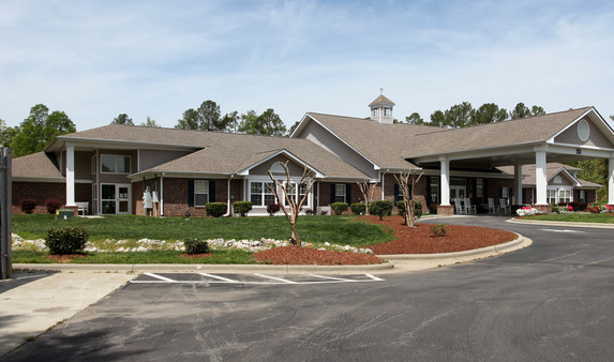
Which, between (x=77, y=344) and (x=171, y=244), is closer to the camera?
(x=77, y=344)

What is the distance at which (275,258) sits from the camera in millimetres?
13205

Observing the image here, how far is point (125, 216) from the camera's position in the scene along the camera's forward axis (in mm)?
27267

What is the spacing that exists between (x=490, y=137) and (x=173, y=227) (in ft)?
74.3

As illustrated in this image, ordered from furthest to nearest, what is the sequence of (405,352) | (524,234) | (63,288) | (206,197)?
(206,197) → (524,234) → (63,288) → (405,352)

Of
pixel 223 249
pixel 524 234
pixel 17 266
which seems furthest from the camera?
pixel 524 234

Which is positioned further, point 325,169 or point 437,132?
point 437,132

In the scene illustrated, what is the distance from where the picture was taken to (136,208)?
33728 millimetres

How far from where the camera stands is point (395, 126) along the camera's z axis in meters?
45.1

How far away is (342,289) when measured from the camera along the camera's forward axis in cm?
994

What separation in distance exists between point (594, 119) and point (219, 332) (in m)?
33.8

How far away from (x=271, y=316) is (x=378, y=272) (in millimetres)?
5871

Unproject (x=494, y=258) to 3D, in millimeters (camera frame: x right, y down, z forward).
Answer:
(5432, 2251, 14901)

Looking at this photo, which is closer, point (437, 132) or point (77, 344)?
point (77, 344)

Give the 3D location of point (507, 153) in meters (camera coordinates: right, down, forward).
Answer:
(12.49, -1.70, 32.18)

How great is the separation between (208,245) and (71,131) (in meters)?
59.9

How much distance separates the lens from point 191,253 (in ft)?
44.6

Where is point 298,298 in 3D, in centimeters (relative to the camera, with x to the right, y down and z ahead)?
(-15, 204, 892)

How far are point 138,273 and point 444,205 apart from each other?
27601mm

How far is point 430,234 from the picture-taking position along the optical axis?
1869cm

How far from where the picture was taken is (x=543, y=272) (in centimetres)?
1175

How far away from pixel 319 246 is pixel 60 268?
7.29 meters

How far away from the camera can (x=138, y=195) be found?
3318 centimetres
